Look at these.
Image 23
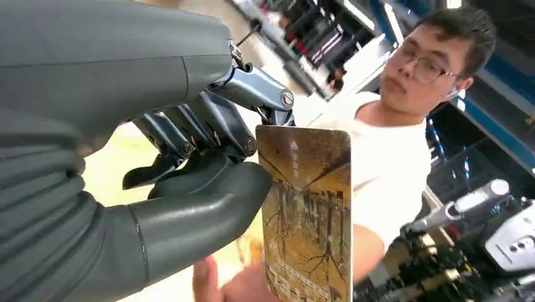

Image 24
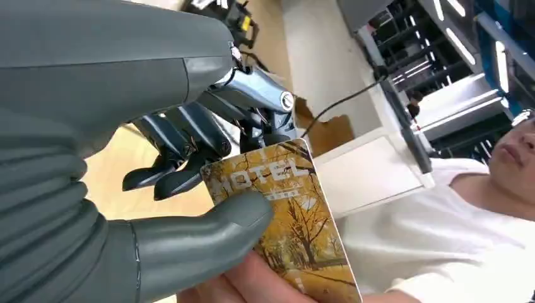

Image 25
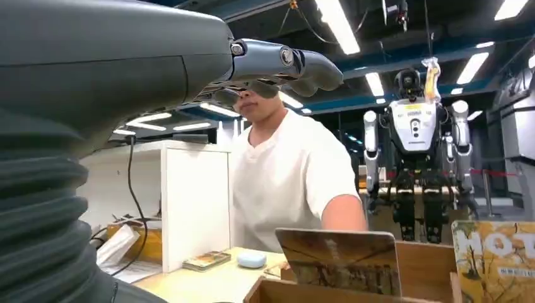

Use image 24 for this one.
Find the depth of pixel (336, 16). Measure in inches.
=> 34.9
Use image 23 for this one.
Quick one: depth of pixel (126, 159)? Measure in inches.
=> 17.0
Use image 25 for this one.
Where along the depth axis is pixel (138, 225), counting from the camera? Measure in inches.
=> 23.5
